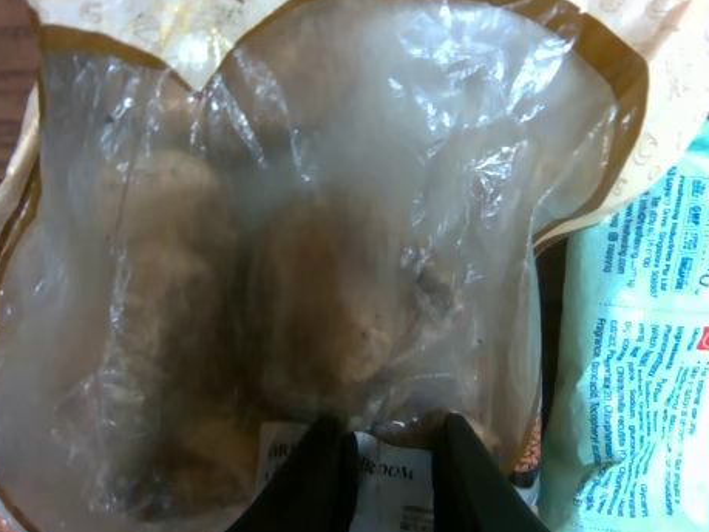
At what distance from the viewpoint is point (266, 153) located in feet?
0.30

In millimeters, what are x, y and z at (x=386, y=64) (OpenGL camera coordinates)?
(6, 36, -90)

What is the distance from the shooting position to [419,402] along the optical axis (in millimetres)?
91

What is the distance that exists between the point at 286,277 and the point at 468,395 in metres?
0.04

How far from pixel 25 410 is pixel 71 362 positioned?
0.01 metres

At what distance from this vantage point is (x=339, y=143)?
0.09 metres

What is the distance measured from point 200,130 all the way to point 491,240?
2.20 inches

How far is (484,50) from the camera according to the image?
3.55 inches

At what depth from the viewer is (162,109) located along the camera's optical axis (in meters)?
0.09

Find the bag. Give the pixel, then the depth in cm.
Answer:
(698, 342), 9.3 cm

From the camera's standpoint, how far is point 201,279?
3.63 inches

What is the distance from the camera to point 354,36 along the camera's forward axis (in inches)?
3.51

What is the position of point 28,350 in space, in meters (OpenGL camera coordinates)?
(-0.061, -0.016, -0.096)

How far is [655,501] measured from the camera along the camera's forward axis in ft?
0.31

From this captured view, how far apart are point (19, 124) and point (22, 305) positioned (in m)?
0.05
